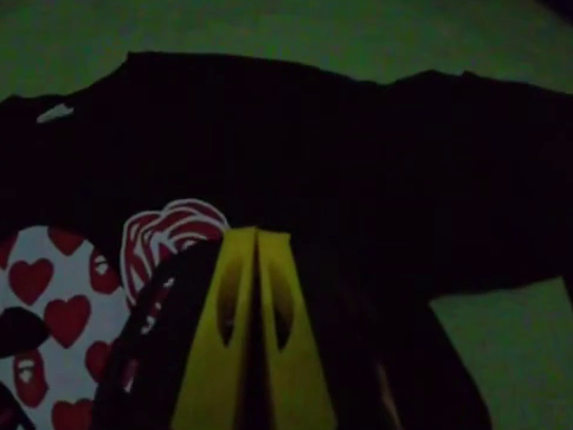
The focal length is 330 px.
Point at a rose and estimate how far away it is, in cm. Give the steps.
Position in the image: (150, 237)
Opposite edges: (122, 267), (206, 204)
Size in pixels = √((206 − 122)² + (267 − 204)²) = 105 px
Physical size ≈ 9.5 cm
Depth = focal length × physical size / size in pixels = 330 × 9.5 / 105 = 29.9 cm
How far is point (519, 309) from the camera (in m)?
0.23
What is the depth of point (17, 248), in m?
0.29
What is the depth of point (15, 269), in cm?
27.9
